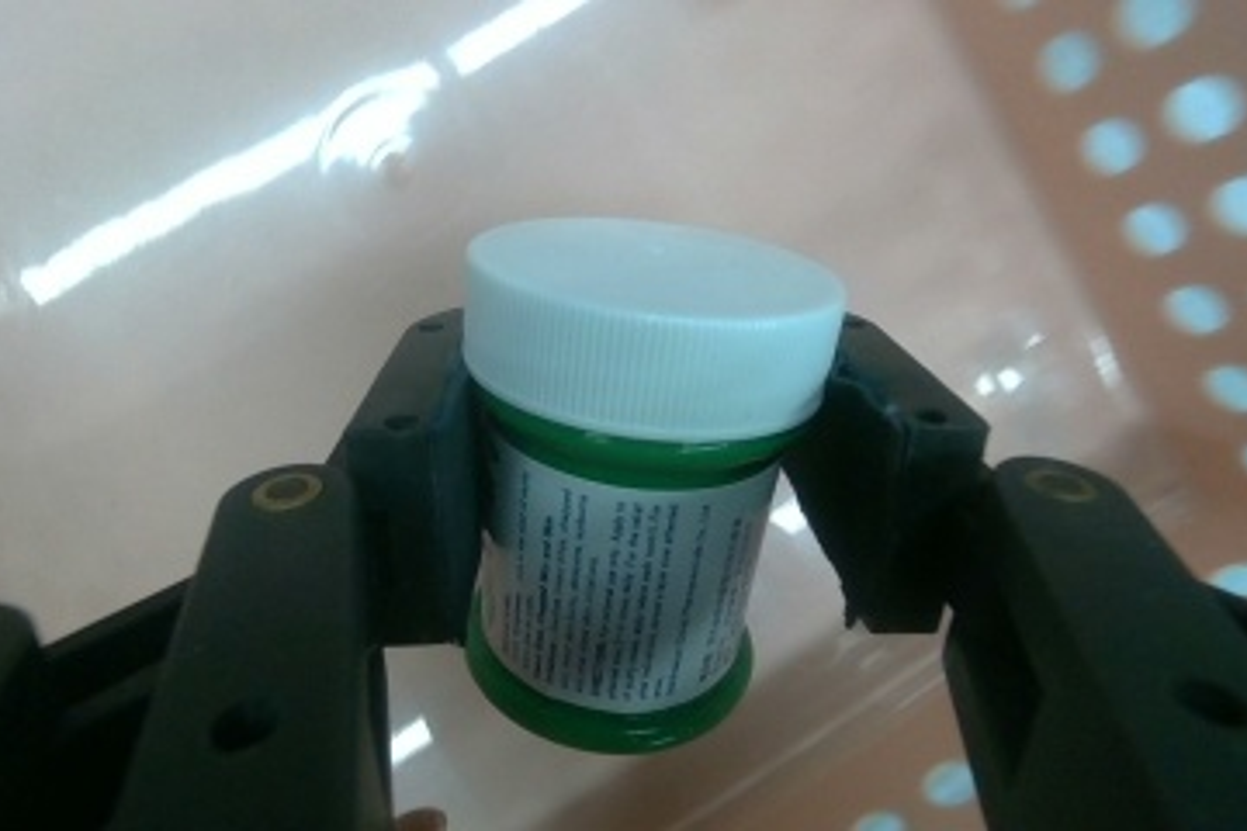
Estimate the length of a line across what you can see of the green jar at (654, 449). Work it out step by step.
Actual size ≈ 7.0 cm
Edge pixels: (654, 223), (654, 749)
Size in the image = 749 − 223 = 526 px
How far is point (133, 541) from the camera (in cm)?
12.7
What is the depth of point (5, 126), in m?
0.122
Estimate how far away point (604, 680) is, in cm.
9.3
